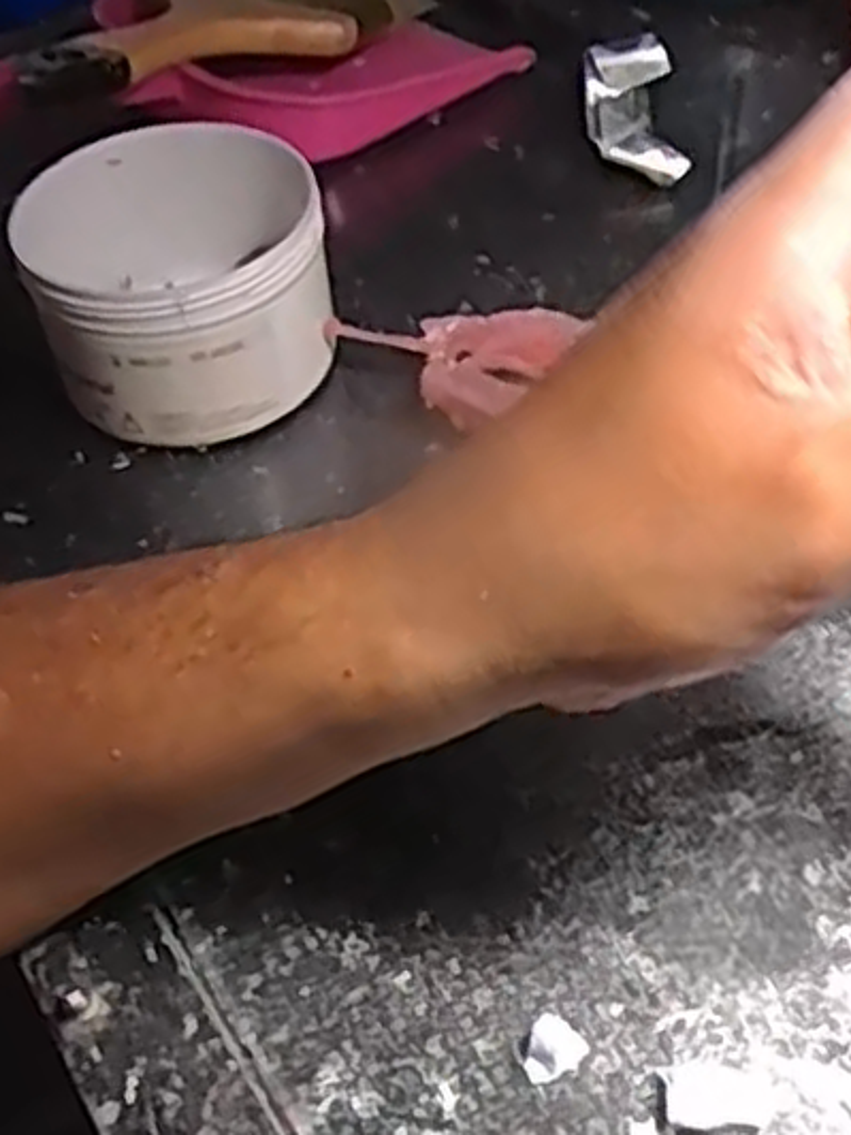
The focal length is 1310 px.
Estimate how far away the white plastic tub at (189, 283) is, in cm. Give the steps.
Opposite edges: (19, 279), (329, 279)
Physical span ~ 9.9 cm
Span in pixels = 329 - 19 = 310 px
Distance = focal length * physical span / span in pixels = 1310 * 9.9 / 310 = 41.8 cm
